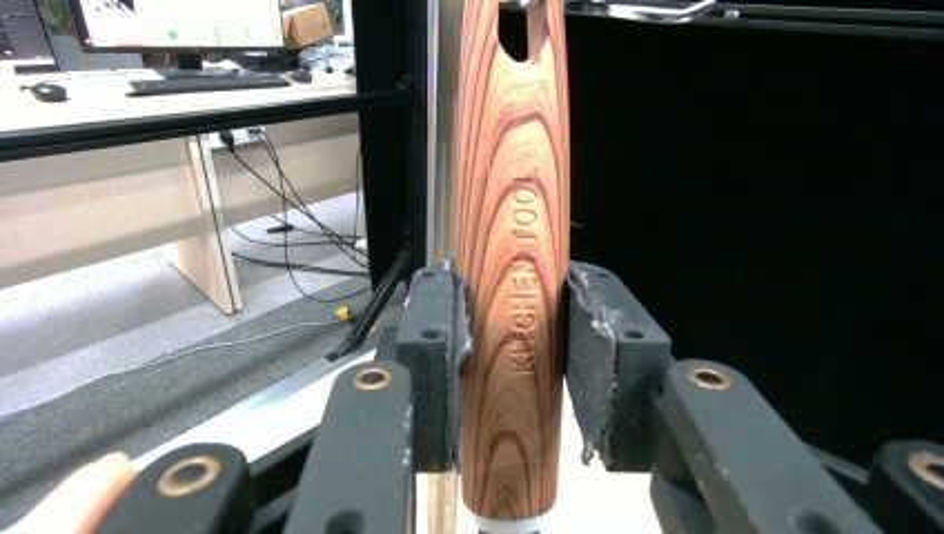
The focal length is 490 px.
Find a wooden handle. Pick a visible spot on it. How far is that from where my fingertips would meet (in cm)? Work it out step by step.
Where the fingertips would meet: pixel (513, 299), depth ≈ 11.4 cm
Wooden handle: pixel (513, 277), depth ≈ 10.2 cm
Forward = object depth - fingertip depth = 10.2 - 11.4 = -1.2 cm
Right of the fingertips ≈ -0.1 cm
Down from the fingertips ≈ -0.5 cm
Total distance = sqrt(forward^2 + right^2 + down^2) = sqrt((-1.2)^2 + (-0.1)^2 + (-0.5)^2) = 1.3 cm
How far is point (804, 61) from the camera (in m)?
0.837
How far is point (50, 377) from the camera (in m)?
1.419
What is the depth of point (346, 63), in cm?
185.0
